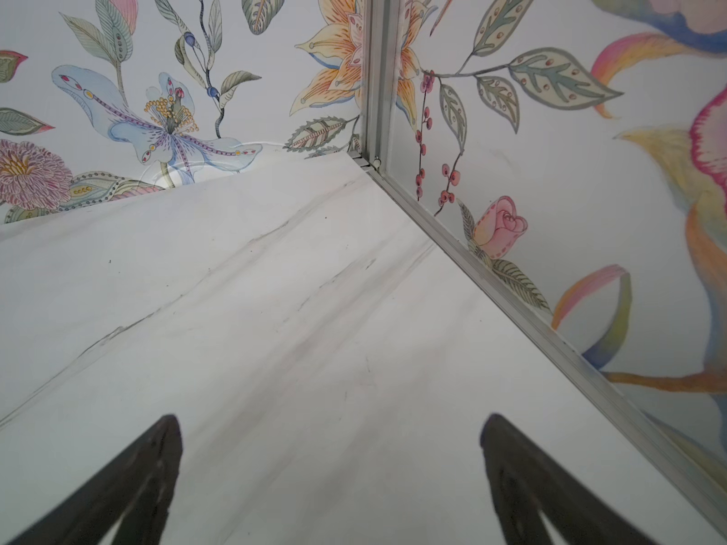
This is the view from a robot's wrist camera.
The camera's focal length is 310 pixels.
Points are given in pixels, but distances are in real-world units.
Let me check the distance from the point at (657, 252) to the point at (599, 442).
11.9 centimeters

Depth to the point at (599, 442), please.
19.3 centimeters

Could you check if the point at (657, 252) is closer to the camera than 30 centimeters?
yep

